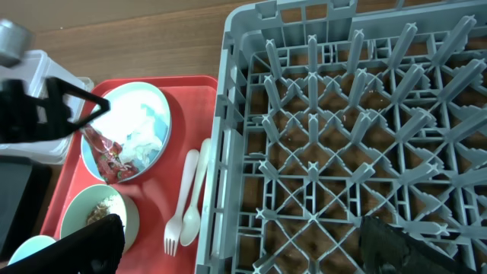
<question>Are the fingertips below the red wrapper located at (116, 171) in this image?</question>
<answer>Yes.</answer>
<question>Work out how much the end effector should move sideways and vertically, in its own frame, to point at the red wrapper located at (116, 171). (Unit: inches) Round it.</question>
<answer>Go 8 in to the left and 5 in down.</answer>
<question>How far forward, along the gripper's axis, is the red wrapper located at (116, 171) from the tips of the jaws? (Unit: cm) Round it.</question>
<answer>25 cm forward.</answer>
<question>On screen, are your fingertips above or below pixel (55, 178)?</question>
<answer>The fingertips appear below pixel (55, 178) in the camera image.</answer>
